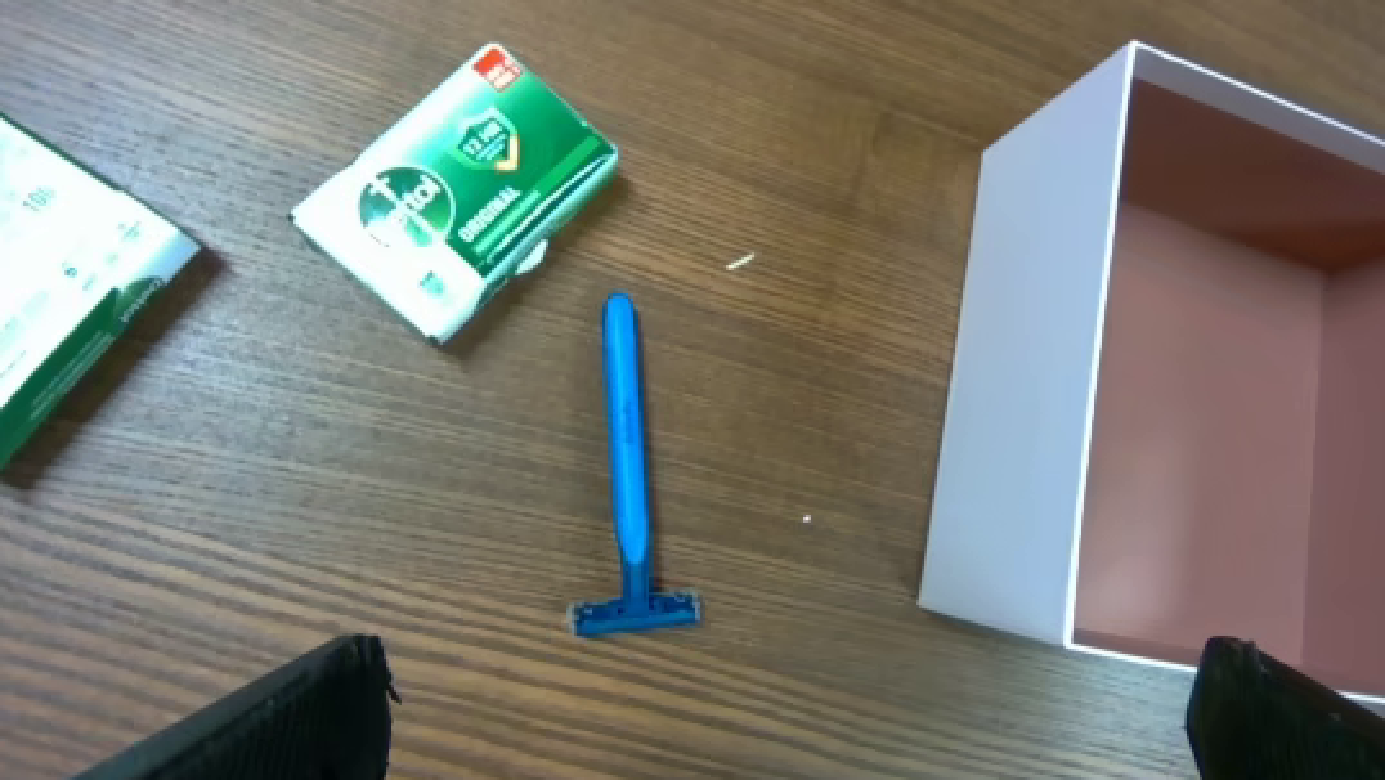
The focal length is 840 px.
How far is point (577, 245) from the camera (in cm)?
29.6
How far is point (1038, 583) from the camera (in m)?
0.244
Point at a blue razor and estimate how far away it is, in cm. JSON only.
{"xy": [642, 611], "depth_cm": 27.7}
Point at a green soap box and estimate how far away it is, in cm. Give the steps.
Position in the image: (436, 217)
Edges: (364, 280), (567, 106)
Size in the image = sqrt((567 - 364)^2 + (280 - 106)^2) = 267 px
True size: about 8.5 cm
Distance = focal length * true size / size in the image = 840 * 8.5 / 267 = 26.7 cm
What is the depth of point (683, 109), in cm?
31.5
